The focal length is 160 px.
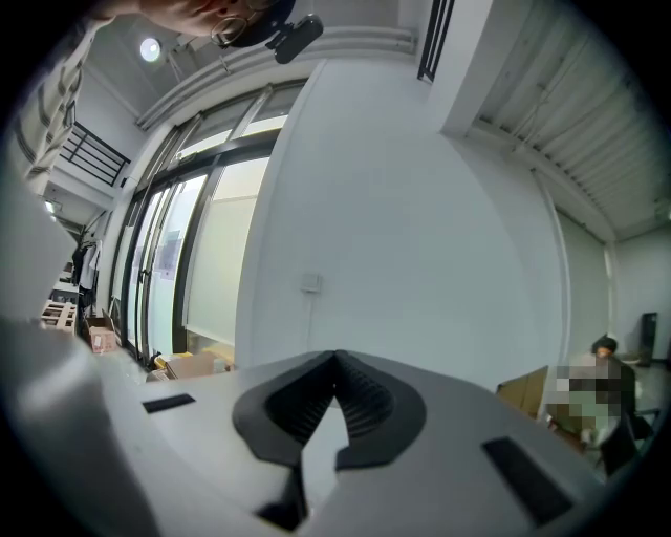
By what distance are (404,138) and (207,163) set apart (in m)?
1.95

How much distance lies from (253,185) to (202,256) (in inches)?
29.63

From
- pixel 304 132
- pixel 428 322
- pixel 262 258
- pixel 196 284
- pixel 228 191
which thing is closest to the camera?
pixel 428 322

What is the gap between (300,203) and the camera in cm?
76.1

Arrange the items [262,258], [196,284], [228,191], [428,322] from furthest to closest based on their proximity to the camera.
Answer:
[228,191], [196,284], [262,258], [428,322]

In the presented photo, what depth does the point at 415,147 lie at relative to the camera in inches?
31.08

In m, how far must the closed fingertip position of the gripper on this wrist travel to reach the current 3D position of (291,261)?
0.65

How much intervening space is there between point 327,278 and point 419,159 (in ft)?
2.88

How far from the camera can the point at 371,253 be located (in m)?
0.70

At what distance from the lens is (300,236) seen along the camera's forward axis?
73.5 cm

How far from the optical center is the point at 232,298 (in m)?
1.02

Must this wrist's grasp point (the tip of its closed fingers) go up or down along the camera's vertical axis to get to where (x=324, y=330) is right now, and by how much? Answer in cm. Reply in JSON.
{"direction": "down", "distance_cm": 21.7}

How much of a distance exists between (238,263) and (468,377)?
1.58 meters

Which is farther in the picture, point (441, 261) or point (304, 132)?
point (304, 132)

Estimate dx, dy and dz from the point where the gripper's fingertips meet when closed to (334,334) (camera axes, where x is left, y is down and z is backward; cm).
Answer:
(0.7, 22.9, -55.2)

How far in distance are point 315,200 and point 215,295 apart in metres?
1.04

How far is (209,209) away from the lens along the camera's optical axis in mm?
1193

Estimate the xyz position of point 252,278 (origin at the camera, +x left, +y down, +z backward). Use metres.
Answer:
(0.414, 0.045, -0.708)

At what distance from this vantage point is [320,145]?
0.82 metres

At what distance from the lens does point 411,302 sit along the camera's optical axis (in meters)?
0.66

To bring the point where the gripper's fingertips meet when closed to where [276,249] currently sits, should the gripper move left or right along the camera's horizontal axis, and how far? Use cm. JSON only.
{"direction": "left", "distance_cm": 29.2}

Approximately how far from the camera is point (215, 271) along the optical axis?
1075mm

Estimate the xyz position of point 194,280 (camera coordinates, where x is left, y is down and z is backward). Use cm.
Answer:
(123.6, 9.9, -108.6)

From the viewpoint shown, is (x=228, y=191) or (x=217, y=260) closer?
(x=217, y=260)

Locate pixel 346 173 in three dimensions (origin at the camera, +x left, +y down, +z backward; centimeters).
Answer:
(-4.5, -51.3, -77.5)

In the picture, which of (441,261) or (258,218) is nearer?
(441,261)

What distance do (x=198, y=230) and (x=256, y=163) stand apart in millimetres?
821
